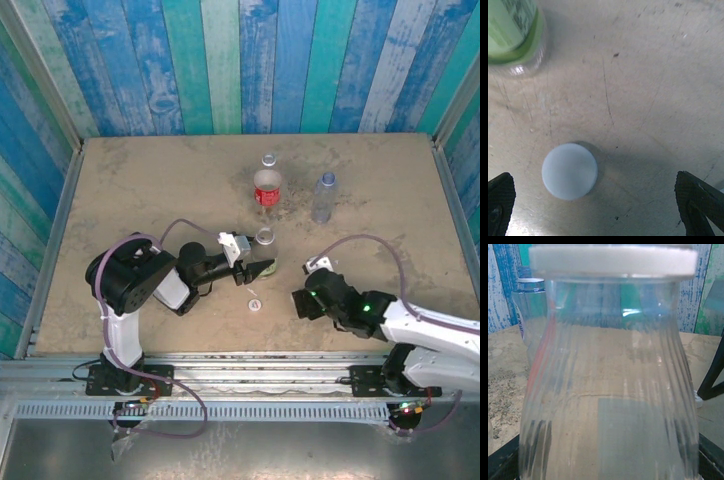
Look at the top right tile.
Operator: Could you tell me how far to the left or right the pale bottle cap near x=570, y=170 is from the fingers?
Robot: Left 17 mm
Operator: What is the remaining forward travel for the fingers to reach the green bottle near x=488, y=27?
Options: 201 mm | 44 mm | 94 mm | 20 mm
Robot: 44 mm
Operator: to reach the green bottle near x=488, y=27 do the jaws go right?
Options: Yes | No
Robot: No
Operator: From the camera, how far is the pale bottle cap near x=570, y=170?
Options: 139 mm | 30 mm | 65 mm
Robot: 139 mm
